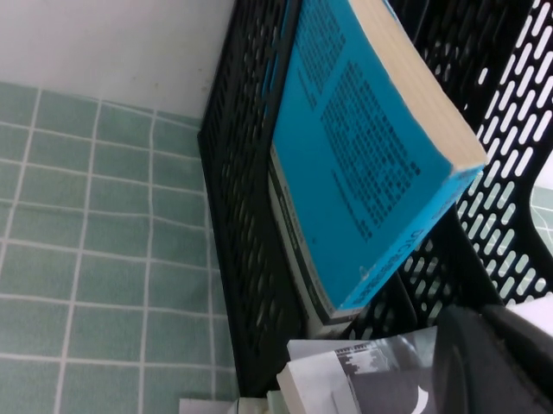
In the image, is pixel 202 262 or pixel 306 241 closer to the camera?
pixel 306 241

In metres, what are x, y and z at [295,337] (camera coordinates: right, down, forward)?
(0.009, 0.069, 0.289)

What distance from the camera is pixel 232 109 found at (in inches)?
16.24

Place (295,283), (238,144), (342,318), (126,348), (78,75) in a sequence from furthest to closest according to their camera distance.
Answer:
(78,75) → (238,144) → (126,348) → (295,283) → (342,318)

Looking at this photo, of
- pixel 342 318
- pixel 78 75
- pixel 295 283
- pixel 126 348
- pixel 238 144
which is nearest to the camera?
pixel 342 318

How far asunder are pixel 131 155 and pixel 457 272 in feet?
0.954

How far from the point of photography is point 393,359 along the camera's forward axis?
0.876ft

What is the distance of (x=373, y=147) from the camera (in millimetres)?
226

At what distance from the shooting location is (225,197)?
425mm

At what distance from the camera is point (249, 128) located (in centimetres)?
37.2

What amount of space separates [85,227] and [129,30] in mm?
168

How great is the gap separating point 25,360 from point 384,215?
238mm

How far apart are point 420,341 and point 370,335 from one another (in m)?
0.098

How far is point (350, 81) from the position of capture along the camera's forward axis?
0.796ft

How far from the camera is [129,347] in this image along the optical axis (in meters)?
0.351

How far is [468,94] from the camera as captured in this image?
0.494m

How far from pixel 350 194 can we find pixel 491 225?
0.933ft

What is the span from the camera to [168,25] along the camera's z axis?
0.437 meters

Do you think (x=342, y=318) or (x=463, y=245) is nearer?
(x=342, y=318)

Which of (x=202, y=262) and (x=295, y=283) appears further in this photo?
(x=202, y=262)

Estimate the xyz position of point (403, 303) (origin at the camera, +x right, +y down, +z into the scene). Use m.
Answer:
(0.082, 0.060, 0.348)

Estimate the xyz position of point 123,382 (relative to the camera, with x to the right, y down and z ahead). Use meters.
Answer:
(-0.098, 0.108, 0.336)

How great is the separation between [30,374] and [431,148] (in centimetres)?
26.8
